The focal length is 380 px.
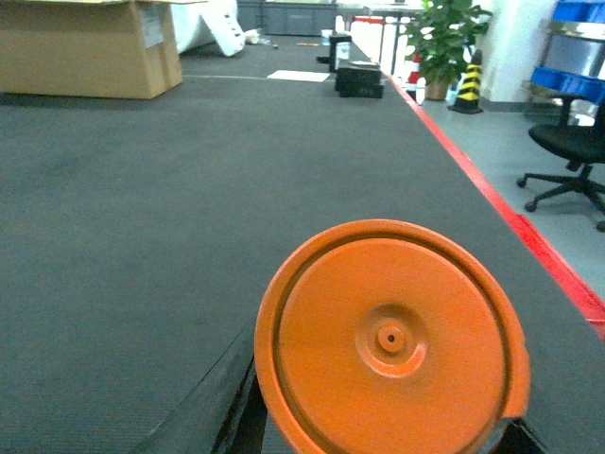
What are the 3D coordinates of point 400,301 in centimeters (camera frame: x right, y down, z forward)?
(1.6, 1.2, 6.8)

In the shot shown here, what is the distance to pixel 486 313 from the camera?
0.07m

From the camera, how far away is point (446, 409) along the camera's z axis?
2.54 inches

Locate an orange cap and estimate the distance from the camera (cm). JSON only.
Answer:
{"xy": [389, 341], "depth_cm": 6.8}

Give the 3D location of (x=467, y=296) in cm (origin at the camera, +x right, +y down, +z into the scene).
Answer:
(2.8, 1.1, 6.8)

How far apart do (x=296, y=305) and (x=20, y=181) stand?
0.75 metres

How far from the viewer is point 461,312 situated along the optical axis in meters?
0.07

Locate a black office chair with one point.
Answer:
(567, 156)

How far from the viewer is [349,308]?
0.224 feet

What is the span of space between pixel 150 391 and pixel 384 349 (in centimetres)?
30.3

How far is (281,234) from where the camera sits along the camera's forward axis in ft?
1.70

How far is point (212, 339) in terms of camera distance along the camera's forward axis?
1.178 feet

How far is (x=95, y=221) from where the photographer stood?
0.53 metres

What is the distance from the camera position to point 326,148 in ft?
2.67

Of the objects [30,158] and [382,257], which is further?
[30,158]

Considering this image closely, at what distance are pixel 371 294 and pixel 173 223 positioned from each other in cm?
50.9

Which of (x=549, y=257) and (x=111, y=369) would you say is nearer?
(x=111, y=369)

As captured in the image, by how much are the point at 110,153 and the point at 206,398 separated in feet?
2.65
